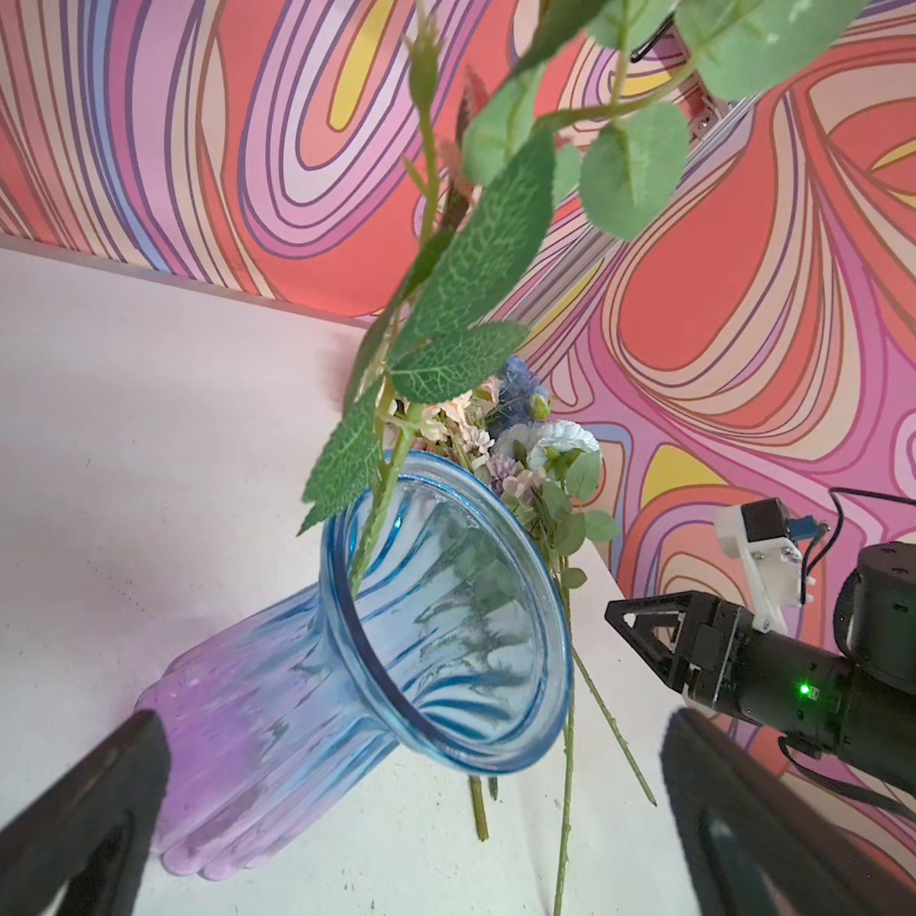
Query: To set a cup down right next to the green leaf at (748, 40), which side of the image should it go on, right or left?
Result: Right.
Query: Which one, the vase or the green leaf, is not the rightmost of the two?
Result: The vase.
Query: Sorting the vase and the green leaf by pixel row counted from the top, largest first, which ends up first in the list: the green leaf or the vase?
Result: The vase.
